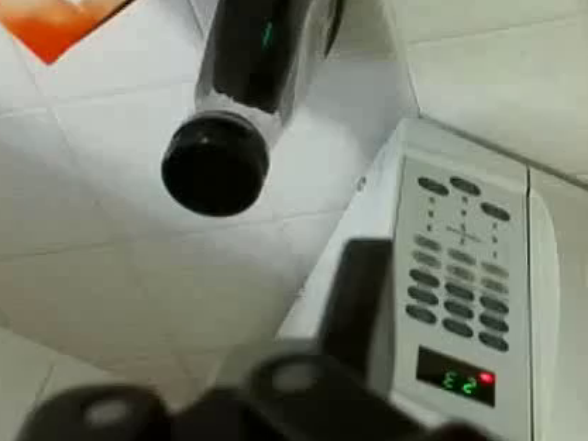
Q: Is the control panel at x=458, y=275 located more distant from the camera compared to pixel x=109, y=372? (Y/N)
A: N.
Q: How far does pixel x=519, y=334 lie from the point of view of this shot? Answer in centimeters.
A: 47.8
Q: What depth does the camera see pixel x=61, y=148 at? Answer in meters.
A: 0.669
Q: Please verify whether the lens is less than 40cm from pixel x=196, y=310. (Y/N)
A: N.
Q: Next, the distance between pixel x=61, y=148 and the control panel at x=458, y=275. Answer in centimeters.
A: 29.0
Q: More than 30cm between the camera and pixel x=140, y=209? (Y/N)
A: Y.
